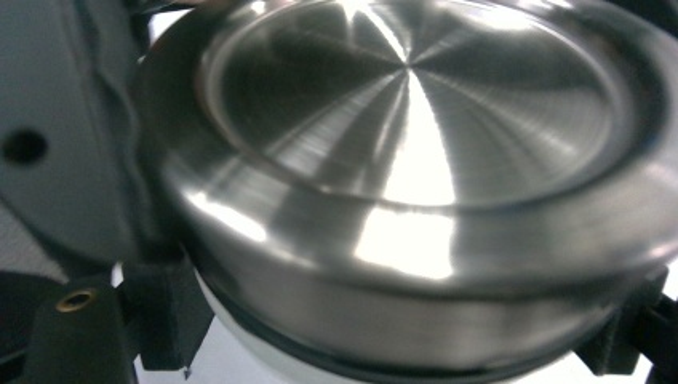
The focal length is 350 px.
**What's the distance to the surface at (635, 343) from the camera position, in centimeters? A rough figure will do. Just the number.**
7

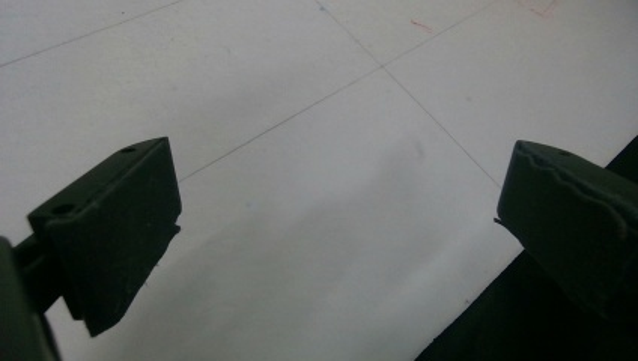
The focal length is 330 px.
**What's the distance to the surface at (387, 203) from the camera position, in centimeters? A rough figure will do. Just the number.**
14

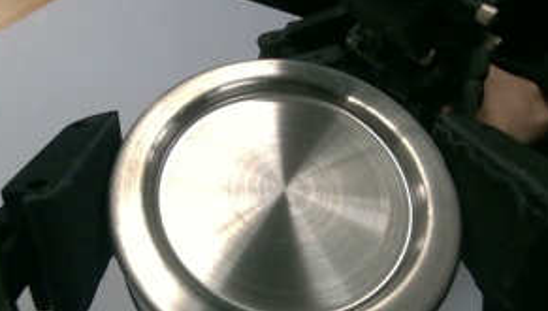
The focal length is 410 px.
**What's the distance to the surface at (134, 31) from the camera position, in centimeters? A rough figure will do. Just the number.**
45

